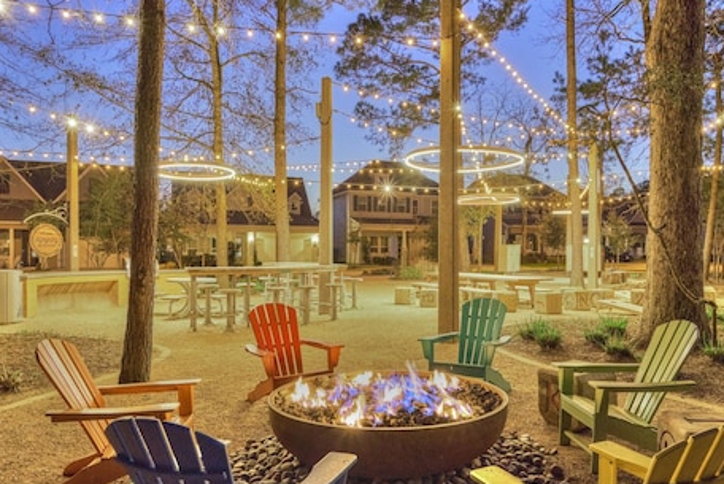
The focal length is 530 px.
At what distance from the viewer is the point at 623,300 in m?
10.9

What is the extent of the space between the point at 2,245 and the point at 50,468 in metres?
27.0

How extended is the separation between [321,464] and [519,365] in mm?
4575

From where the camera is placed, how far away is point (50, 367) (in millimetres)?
2957

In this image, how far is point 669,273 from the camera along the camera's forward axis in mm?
5743

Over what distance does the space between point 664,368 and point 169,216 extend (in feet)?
62.5

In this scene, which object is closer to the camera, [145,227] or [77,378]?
[77,378]

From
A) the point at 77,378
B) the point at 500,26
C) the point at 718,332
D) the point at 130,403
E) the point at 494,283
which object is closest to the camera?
the point at 77,378

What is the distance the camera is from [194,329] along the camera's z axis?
8786 millimetres

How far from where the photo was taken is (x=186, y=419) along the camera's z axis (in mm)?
3236

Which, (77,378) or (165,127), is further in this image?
(165,127)

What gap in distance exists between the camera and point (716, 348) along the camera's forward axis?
5293 millimetres

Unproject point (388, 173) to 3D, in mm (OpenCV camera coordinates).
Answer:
(1387, -3463, 27179)

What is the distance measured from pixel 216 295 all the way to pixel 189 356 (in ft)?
13.0

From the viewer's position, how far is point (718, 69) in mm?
12229

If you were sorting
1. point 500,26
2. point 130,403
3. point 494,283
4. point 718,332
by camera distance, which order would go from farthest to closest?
point 500,26, point 494,283, point 718,332, point 130,403

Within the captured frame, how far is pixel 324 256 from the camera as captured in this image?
11.3 meters

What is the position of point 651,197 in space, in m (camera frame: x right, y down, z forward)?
(3.36, -0.51, 5.99)

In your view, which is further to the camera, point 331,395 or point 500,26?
point 500,26

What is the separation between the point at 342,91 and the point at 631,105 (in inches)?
247

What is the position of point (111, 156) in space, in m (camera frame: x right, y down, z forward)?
(-5.95, -2.04, 13.19)

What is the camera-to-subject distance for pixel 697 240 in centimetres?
571

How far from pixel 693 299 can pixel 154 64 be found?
6029mm
